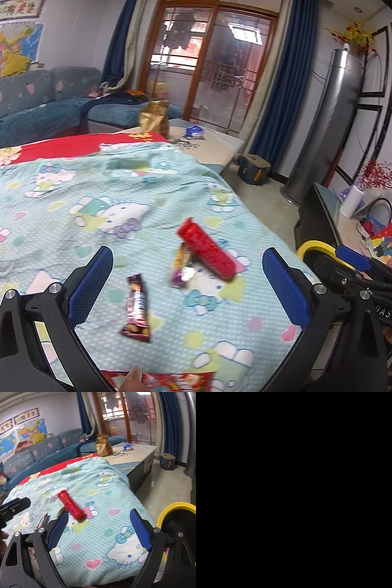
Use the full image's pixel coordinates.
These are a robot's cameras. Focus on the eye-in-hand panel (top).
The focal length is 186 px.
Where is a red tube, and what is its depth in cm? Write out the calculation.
Location: (206, 250)
Opposite edges: (200, 257), (215, 243)
Apparent span = sqrt((215 - 200)^2 + (257 - 243)^2) = 21 px
True span ≈ 2.5 cm
Depth = focal length * true span / apparent span = 186 * 2.5 / 21 = 22.1 cm
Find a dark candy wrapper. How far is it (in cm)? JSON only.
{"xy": [136, 309], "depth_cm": 16.4}
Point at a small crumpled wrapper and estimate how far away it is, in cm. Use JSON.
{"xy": [181, 266], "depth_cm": 22.4}
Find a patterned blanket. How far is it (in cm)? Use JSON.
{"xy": [38, 211], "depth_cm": 23.4}
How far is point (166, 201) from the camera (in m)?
0.34
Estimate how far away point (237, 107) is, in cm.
215.1
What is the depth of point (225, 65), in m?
1.95
